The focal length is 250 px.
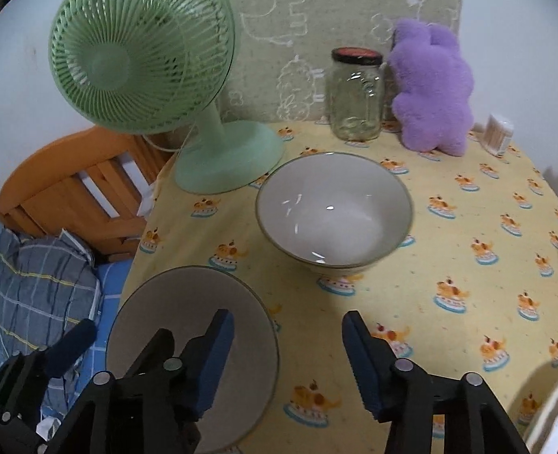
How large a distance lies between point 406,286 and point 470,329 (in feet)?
0.26

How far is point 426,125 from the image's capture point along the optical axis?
0.29 metres

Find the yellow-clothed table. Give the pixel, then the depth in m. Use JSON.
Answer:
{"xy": [451, 234], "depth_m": 0.235}

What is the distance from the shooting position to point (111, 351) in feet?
0.43

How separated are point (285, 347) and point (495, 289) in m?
0.23

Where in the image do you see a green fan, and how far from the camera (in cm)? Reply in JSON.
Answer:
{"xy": [159, 80], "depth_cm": 17.2}

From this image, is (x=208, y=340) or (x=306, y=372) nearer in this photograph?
(x=208, y=340)

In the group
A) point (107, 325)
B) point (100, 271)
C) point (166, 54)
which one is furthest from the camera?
point (100, 271)

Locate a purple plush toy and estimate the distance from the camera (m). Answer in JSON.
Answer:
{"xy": [431, 84], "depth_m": 0.262}

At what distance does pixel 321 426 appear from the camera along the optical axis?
144 millimetres

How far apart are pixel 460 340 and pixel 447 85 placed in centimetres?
32.6

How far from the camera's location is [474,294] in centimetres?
18.8

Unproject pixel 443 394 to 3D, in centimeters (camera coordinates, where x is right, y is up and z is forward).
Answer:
(5.3, -5.2, 5.3)

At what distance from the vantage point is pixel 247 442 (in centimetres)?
14.1

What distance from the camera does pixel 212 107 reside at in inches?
11.84

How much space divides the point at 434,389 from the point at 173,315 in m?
0.17

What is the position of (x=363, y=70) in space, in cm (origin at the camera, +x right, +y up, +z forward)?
(10.8, 21.0, 27.1)

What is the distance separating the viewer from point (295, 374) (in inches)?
6.88

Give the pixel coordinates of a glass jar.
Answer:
(356, 96)

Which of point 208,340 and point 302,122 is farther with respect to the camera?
point 302,122

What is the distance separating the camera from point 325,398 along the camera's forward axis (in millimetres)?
158
